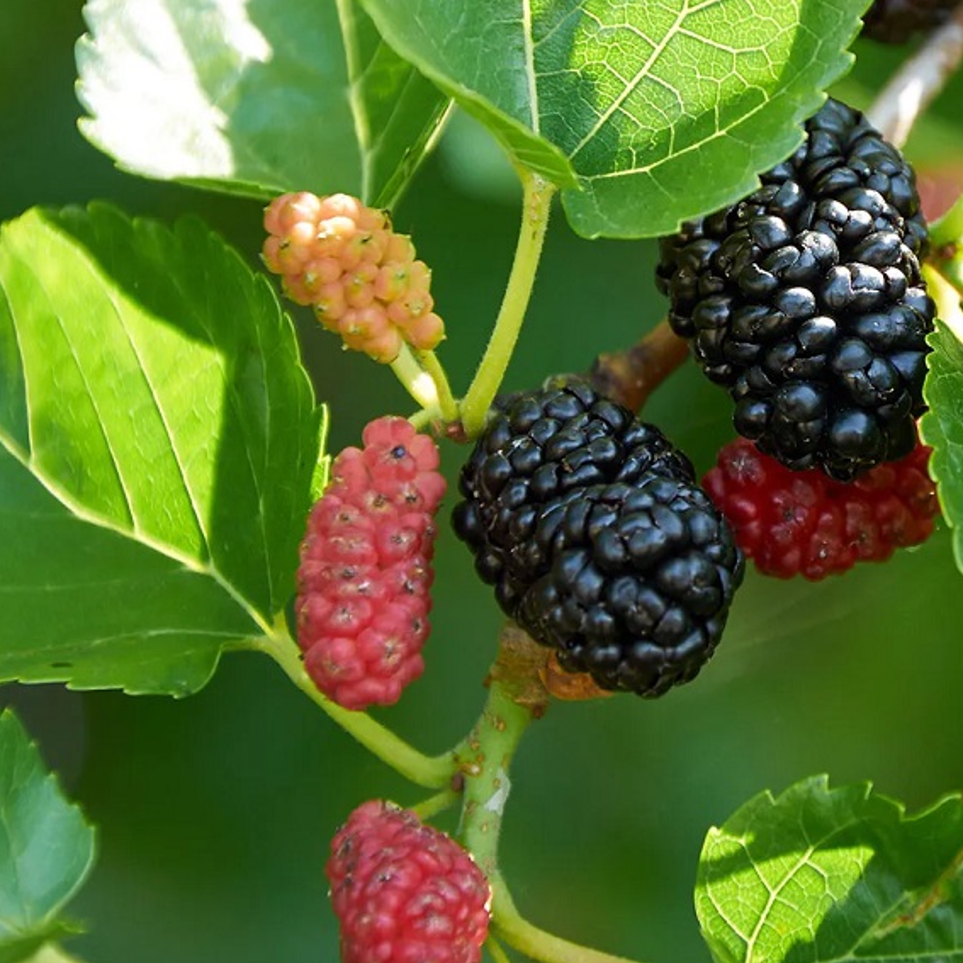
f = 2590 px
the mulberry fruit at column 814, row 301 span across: 17 mm.
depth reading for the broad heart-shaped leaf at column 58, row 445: 176 mm.
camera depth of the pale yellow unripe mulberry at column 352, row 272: 173 mm.
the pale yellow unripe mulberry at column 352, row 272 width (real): 8 mm.
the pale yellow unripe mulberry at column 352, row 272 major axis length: 15 mm.
